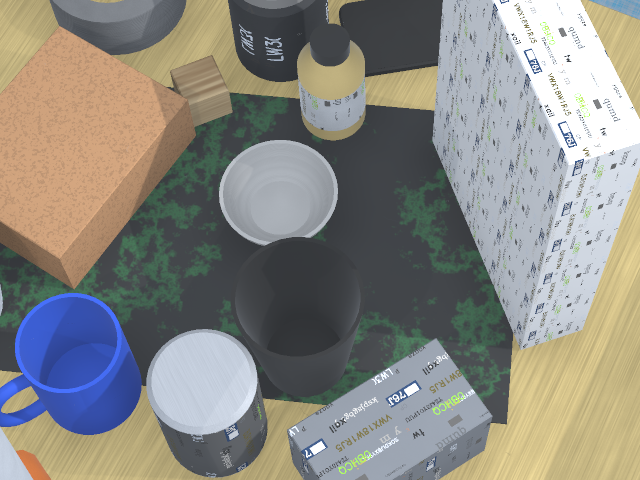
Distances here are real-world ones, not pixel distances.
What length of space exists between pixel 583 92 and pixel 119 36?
0.473 metres

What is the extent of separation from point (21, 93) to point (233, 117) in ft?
0.556

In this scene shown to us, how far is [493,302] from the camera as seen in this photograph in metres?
1.077

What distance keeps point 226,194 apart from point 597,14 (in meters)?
0.350

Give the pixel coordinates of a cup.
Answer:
(299,312)

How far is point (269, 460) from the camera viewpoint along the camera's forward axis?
1032 millimetres

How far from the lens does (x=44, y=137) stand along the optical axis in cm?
108.5

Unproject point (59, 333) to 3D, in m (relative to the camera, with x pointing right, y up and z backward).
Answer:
(-0.189, -0.068, -1.036)

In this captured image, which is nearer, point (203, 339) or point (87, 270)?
point (203, 339)

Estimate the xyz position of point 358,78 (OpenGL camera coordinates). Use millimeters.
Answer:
(29, 122, -1079)

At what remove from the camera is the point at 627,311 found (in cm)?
107.2

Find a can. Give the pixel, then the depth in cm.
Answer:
(208,402), 93.5 cm

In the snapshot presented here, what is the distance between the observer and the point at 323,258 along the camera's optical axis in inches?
39.09

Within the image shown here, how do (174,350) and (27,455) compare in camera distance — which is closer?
(27,455)

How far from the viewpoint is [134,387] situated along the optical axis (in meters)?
1.032

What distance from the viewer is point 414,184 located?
3.682 feet

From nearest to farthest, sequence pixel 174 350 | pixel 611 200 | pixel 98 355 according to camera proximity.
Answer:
pixel 611 200 → pixel 174 350 → pixel 98 355

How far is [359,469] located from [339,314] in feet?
0.451

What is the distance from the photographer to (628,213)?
110.7 cm
